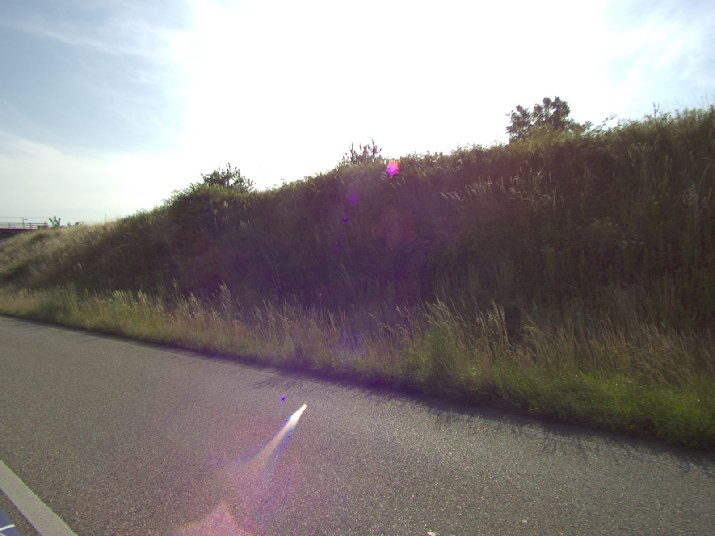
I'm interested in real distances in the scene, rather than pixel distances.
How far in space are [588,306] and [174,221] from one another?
19.8m

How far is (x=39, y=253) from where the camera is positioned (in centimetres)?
3593

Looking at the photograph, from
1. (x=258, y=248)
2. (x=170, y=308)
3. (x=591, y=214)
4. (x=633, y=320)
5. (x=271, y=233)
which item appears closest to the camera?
(x=633, y=320)

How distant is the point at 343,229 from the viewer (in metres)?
14.7

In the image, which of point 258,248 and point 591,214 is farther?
point 258,248

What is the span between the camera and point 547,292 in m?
9.06

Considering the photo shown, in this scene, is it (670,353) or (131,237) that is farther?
(131,237)

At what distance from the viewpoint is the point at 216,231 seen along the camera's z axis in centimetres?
2113

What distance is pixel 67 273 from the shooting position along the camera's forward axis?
2633cm

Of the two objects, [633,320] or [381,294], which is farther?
[381,294]

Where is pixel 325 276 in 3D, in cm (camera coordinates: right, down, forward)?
(-97, 25, 1319)

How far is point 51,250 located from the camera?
31676 mm

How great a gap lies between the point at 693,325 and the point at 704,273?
132 cm

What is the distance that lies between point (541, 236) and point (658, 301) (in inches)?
112

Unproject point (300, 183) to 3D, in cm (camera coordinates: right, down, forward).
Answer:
(-269, -386, 2078)

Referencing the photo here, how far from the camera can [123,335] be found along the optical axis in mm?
10632

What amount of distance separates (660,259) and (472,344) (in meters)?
3.65

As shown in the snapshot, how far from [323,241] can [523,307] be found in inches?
308

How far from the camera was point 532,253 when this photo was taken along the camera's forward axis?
9.91 m

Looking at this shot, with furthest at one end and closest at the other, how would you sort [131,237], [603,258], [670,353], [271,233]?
[131,237] > [271,233] > [603,258] > [670,353]

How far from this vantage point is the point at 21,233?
177 feet

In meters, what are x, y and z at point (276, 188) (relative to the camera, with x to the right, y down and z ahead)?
(-3.95, -3.76, 21.44)

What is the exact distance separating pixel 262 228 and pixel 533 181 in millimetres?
10895
